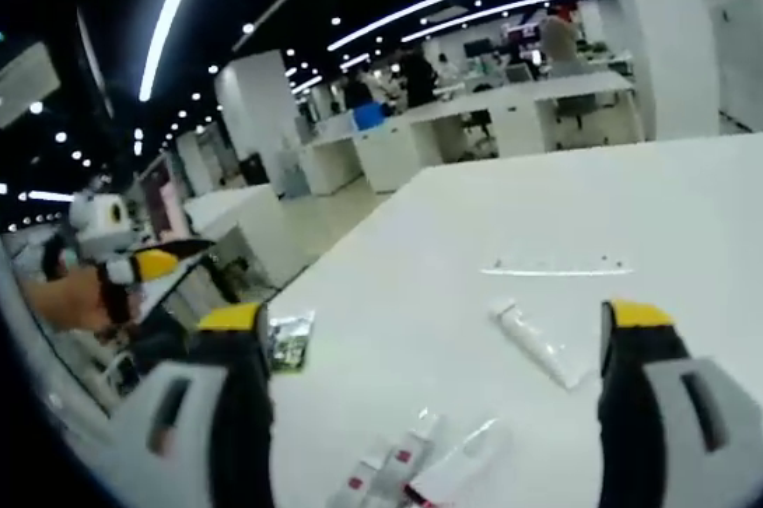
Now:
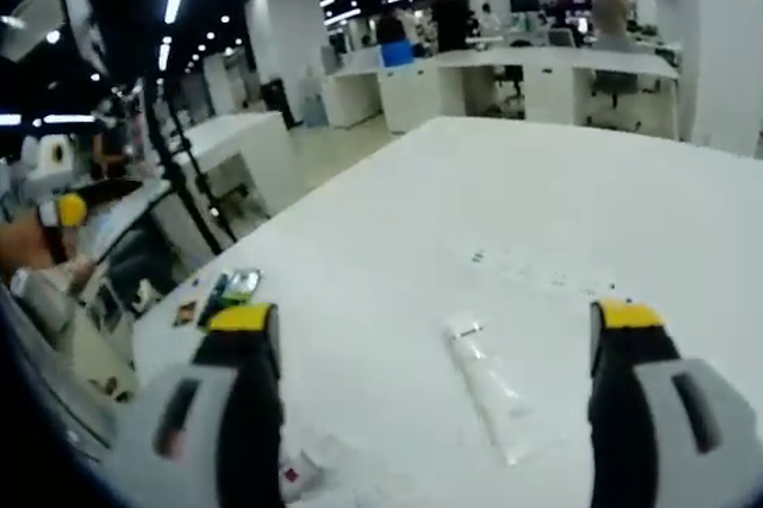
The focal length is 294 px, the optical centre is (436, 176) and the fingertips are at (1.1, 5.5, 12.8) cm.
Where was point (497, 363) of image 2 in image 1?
[535, 323]
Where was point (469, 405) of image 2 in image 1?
[525, 358]
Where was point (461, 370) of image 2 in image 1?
[510, 336]
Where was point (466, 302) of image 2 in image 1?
[499, 292]
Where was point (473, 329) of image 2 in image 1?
[512, 304]
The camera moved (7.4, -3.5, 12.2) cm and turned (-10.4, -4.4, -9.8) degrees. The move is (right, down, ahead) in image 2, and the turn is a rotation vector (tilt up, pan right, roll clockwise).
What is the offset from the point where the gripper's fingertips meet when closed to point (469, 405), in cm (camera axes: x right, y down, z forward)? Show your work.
Same point in image 1: (525, 358)
Lens distortion: too large to triangulate
Estimated depth ≈ 22.7 cm
Right of the camera ≈ 3.3 cm
Down from the camera ≈ 22.9 cm
Offset = (right, down, depth) - fingertips = (3.3, 22.9, 22.7) - (1.1, 5.5, 12.8) = (2.2, 17.4, 9.9) cm
Between the fingers? no
